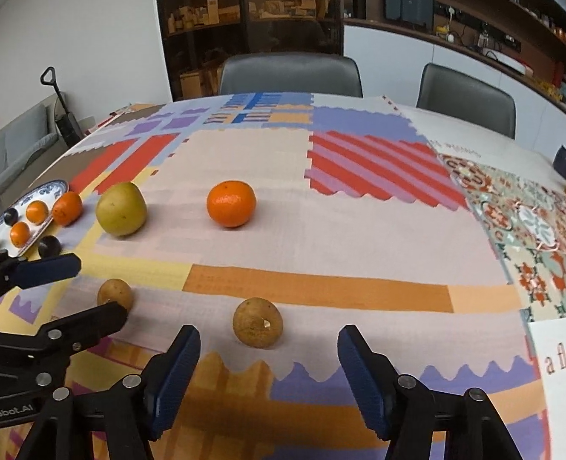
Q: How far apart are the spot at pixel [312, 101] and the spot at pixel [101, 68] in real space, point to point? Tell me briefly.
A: Estimated: 170 centimeters.
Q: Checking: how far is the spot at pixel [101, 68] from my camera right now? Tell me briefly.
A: 123 centimeters or so.
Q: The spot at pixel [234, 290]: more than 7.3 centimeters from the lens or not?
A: Yes.
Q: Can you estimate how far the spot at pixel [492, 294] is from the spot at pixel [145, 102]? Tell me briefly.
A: Straight line: 192 centimeters.
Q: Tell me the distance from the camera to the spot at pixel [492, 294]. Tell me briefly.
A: 16 centimeters or so.
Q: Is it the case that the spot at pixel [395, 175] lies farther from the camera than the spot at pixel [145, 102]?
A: No.
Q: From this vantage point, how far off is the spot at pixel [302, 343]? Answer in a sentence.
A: The depth is 14 centimeters.
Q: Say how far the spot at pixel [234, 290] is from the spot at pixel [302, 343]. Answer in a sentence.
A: That's roughly 6 centimeters.
